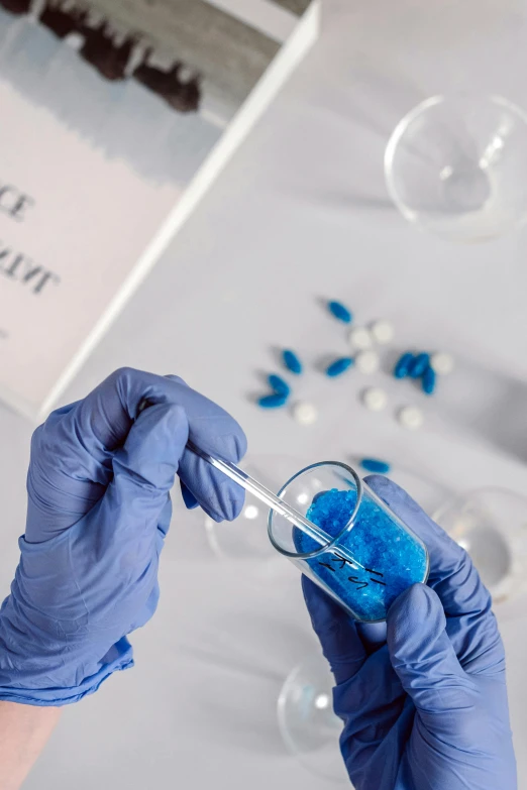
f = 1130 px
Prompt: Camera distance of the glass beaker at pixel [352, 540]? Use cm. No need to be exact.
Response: 41

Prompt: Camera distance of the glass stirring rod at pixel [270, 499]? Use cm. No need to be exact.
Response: 41

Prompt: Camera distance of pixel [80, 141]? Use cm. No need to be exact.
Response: 57

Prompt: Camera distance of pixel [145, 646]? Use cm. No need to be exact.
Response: 56

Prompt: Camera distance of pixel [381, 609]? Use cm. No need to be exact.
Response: 44

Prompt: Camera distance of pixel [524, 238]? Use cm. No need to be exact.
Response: 56

